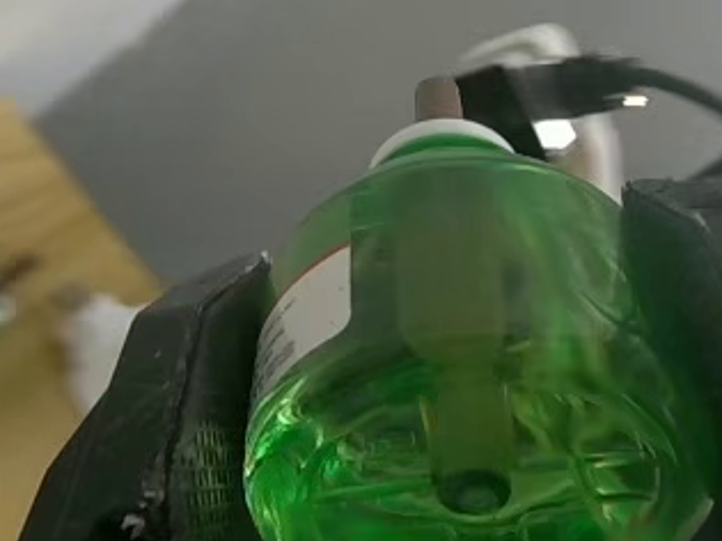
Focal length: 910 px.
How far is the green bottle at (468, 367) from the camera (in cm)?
8.1
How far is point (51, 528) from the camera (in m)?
0.066
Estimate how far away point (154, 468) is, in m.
0.068
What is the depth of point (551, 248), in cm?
8.5
